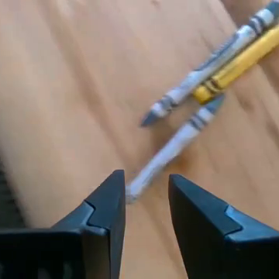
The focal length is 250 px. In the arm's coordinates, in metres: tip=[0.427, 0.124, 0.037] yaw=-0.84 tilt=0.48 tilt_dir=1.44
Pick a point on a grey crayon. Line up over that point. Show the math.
Grey crayon: at (175, 147)
Where the gripper would land: (169, 171)
Error right in the picture ≈ 0.005 m
Error up in the picture ≈ 0.014 m
Picture right, in the arm's axes = (cos(yaw), sin(yaw)) = (cos(-0.84), sin(-0.84)) = (0.667, -0.745)
Picture up, in the arm's axes = (-sin(yaw), cos(yaw)) = (0.745, 0.667)
Move = error right × picture right + error up × picture up = 0.005 × (0.667, -0.745) + 0.014 × (0.745, 0.667) = (0.014, 0.006) m
Target = tip + move = (0.427, 0.124) + (0.014, 0.006) = (0.441, 0.130) m
Length of the move = √(0.014² + 0.006²) = 0.015 m
Lined up to begin with (within 0.02 m)? 0.015 < 0.02, so yes
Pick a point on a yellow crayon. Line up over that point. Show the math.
Yellow crayon: at (261, 46)
Where the gripper would land: (169, 171)
Error right in the picture ≈ 0.048 m
Error up in the picture ≈ 0.067 m
Picture right, in the arm's axes = (cos(yaw), sin(yaw)) = (cos(-0.84), sin(-0.84)) = (0.667, -0.745)
Picture up, in the arm's axes = (-sin(yaw), cos(yaw)) = (0.745, 0.667)
Move = error right × picture right + error up × picture up = 0.048 × (0.667, -0.745) + 0.067 × (0.745, 0.667) = (0.082, 0.009) m
Target = tip + move = (0.427, 0.124) + (0.082, 0.009) = (0.509, 0.133) m
Length of the move = √(0.082² + 0.009²) = 0.082 m
Lined up to begin with (within 0.02 m)? 0.082 ≥ 0.02, so no
